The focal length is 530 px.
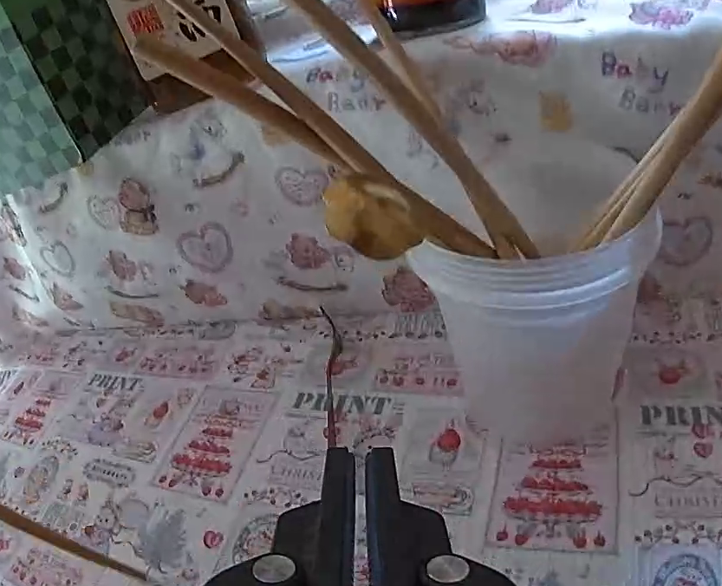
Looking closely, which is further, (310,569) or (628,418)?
(628,418)

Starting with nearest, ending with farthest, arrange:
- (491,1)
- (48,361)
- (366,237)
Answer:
(366,237) < (491,1) < (48,361)

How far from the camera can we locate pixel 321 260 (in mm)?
297

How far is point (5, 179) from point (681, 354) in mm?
404

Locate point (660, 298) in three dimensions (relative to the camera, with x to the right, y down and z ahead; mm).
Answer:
(166, 1, 261)

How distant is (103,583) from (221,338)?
17.6 centimetres

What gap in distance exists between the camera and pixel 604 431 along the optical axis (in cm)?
21.2

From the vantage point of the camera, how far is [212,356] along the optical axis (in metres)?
0.331

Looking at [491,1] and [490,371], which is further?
[491,1]

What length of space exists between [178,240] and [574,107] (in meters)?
0.229

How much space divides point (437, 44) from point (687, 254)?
164 mm

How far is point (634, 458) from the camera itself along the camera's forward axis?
0.643 feet

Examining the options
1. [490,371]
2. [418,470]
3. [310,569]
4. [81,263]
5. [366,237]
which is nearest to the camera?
[310,569]

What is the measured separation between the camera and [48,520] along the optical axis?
0.251m

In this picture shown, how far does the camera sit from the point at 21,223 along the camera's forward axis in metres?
0.328

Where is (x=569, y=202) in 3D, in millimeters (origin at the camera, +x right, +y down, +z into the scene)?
(95, -42, 228)

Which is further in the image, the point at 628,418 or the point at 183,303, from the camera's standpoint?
the point at 183,303

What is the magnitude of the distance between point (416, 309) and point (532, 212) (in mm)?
98

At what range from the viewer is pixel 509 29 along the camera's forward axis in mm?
209

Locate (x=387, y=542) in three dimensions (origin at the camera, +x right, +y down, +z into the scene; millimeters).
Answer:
(5, 43, 85)

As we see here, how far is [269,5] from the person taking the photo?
1.001 feet

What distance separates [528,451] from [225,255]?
198 mm

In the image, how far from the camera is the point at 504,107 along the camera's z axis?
0.220m
